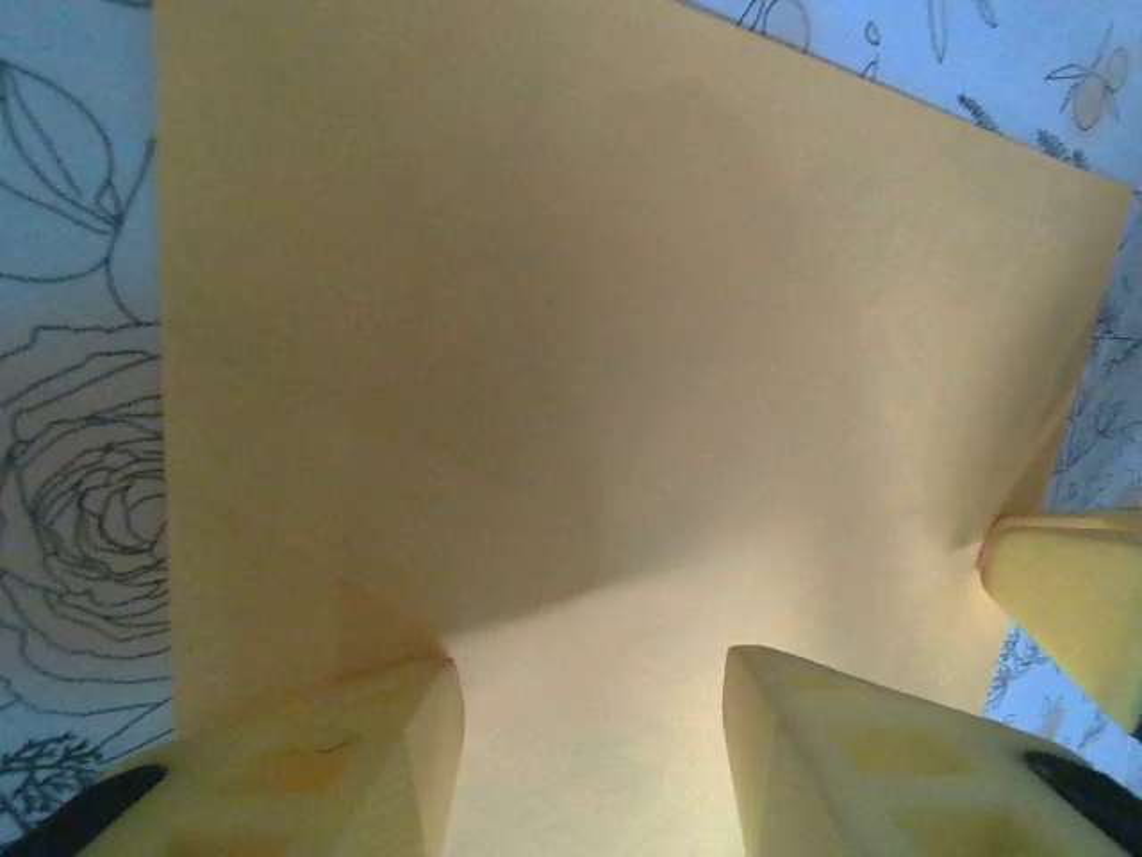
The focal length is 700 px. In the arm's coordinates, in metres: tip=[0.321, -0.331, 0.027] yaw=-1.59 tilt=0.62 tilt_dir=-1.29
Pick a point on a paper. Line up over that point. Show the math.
Paper: pixel (612, 343)
Spot straight below the gripper: (551, 649)
Gap right in the picture ≈ 0.010 m
Gap up in the picture ≈ 0.044 m
Picture right, in the arm's axes = (cos(yaw), sin(yaw)) = (cos(-1.59), sin(-1.59)) = (-0.019, -1.000)
Picture up, in the arm's axes = (-sin(yaw), cos(yaw)) = (1.000, -0.019)
Move = gap right × picture right + gap up × picture up = 0.010 × (-0.019, -1.000) + 0.044 × (1.000, -0.019) = (0.044, -0.011) m
New position = tip + move = (0.321, -0.331) + (0.044, -0.011) = (0.365, -0.342) m
Distance to move = √(0.044² + (-0.011)²) = 0.045 m
Lined up before the move (within 0.02 m)? 0.045 ≥ 0.02, so no
